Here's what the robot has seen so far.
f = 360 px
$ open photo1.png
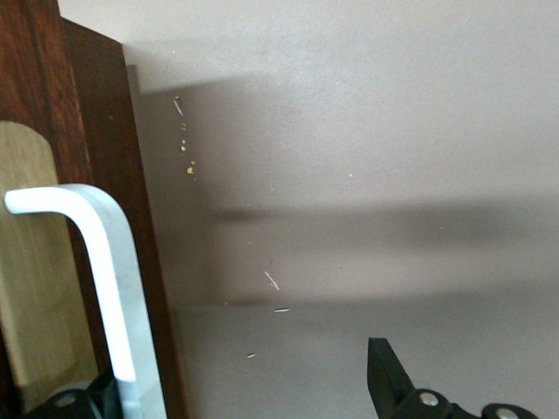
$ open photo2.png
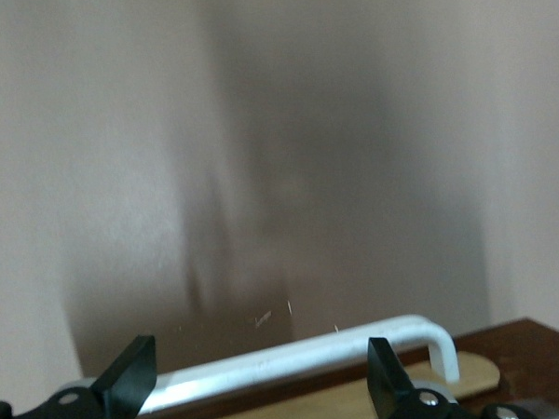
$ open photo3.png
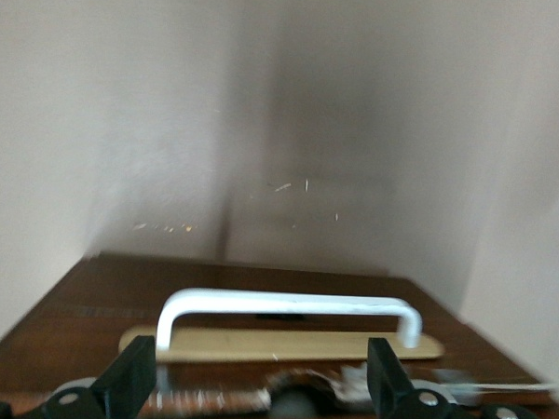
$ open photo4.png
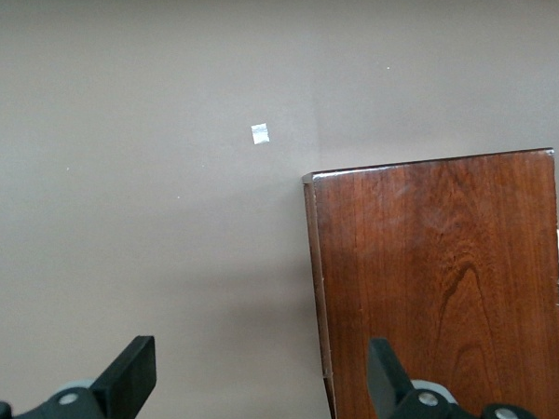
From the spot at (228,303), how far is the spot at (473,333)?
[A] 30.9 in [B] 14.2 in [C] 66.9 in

B

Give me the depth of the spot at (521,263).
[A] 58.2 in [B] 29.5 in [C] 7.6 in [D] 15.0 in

D

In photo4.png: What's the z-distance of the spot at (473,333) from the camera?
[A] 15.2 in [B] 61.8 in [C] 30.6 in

A

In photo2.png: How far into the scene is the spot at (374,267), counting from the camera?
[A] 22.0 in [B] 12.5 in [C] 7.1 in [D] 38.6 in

B

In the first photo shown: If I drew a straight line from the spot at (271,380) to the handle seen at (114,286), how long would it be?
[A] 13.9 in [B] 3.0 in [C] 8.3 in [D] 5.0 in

C

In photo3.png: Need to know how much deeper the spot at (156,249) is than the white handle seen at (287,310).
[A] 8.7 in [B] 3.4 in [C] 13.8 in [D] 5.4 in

D

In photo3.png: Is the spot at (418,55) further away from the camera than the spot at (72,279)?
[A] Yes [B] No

A

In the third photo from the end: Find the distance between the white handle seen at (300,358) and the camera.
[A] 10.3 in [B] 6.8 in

B

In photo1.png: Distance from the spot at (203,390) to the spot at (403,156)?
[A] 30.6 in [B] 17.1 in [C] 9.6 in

C

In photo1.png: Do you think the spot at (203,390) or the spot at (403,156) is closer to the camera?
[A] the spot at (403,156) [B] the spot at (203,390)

A

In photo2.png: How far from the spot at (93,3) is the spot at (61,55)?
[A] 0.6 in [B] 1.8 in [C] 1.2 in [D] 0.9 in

B

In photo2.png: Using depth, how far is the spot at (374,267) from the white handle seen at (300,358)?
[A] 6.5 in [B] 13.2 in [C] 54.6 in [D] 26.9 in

A

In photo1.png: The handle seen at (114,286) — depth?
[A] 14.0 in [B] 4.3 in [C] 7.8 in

B

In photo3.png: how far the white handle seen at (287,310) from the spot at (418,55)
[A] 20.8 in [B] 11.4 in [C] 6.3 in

B

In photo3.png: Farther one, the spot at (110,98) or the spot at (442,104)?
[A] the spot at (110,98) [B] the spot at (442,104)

B

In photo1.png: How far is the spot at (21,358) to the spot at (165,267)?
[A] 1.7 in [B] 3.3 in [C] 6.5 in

C

